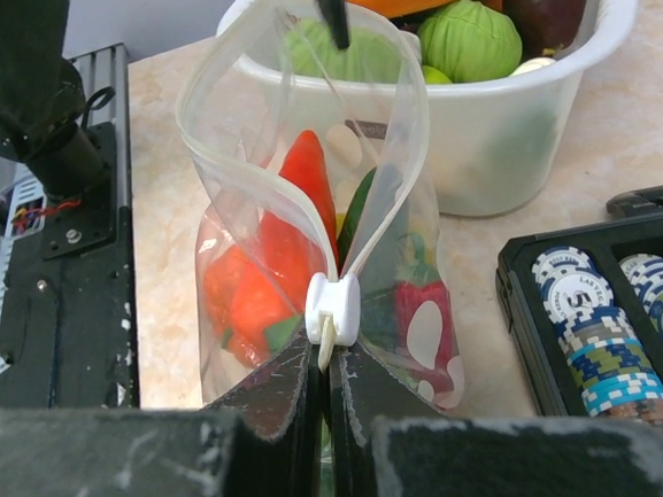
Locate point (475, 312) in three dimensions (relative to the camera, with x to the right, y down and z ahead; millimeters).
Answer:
(103, 46, 355)

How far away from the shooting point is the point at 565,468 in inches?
1.22

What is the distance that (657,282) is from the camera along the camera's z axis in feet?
0.938

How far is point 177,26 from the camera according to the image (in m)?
0.736

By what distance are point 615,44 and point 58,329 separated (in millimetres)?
451

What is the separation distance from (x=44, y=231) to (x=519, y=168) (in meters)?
0.439

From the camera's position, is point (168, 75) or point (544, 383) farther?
point (168, 75)

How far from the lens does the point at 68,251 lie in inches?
18.24

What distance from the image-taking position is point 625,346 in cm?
25.1

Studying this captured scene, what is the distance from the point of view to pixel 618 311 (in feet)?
0.877

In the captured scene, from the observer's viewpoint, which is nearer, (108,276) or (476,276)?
(476,276)

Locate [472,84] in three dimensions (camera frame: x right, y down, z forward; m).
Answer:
(0.082, -0.095, 0.286)

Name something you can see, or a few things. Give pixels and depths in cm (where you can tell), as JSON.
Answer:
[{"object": "red pepper", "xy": [307, 177]}, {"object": "white slider", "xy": [332, 308], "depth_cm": 11.1}, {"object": "white basket", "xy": [542, 121], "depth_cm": 32.0}]

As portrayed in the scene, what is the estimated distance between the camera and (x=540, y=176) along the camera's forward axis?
38.2 cm

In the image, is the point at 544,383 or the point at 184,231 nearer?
the point at 544,383

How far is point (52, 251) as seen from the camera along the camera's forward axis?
467 millimetres

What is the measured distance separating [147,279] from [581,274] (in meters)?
0.342

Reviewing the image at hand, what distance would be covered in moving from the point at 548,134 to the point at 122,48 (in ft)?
2.060
